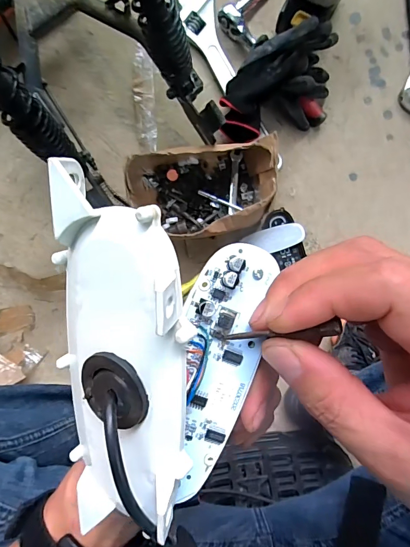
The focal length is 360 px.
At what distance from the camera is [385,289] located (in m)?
0.110

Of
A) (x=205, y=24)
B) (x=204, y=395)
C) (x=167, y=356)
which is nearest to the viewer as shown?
(x=167, y=356)

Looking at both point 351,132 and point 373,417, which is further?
point 351,132

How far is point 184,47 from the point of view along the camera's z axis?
1.462 feet

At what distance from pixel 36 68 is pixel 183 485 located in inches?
22.52

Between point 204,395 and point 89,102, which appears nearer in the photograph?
point 204,395

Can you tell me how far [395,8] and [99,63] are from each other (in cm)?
51.8

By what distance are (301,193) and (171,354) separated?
1.840 feet

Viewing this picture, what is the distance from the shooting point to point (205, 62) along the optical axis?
2.022 feet

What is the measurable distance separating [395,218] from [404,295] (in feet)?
1.978

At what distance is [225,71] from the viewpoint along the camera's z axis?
61.5 cm

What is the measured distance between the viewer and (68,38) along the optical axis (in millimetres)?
622

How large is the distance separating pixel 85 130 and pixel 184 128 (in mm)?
170

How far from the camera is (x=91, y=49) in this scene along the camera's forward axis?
628 millimetres

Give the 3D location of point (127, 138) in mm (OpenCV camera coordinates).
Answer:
(-134, -235, 632)

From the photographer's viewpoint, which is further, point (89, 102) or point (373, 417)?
point (89, 102)

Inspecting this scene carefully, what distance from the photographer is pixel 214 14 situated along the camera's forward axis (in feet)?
2.002

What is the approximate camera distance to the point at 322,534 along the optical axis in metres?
0.339

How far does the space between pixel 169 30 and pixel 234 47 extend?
249 millimetres

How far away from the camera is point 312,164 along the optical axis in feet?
2.062

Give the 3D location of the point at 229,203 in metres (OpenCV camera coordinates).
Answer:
(0.042, -0.117, 0.613)

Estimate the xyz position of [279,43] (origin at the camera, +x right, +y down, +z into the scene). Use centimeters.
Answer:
(11.5, -35.3, 56.0)

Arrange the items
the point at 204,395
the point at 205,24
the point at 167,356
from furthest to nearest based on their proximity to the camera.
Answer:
the point at 205,24
the point at 204,395
the point at 167,356
